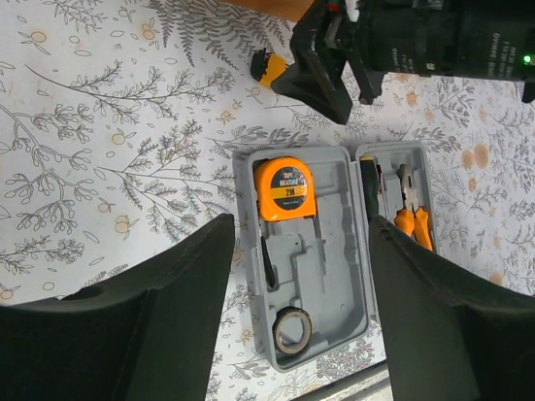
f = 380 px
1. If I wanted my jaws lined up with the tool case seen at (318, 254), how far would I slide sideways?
right: 1.4 cm
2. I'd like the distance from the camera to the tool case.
approximately 38.2 cm
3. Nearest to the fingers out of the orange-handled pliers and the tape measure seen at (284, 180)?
the tape measure
